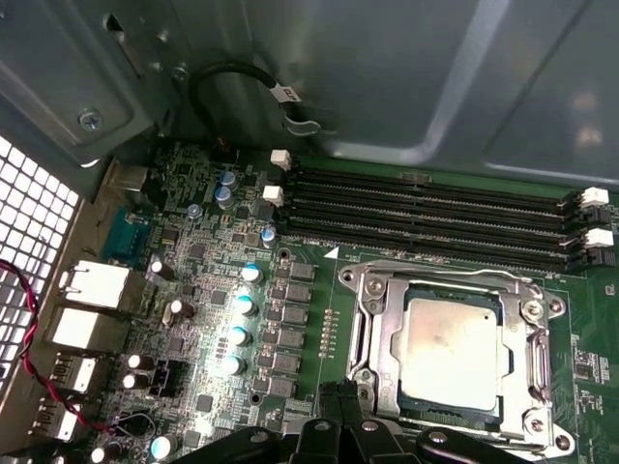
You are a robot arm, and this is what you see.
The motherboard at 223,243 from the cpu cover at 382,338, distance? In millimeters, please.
Roughly 88 mm in a straight line.
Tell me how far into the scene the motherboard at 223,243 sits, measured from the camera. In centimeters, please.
Close to 19.0 cm.
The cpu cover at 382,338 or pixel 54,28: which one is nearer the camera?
Pixel 54,28 is closer.
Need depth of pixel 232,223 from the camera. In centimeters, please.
I'd say 19.4 cm.
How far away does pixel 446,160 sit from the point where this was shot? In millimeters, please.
Around 192 mm.
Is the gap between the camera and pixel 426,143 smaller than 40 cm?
yes
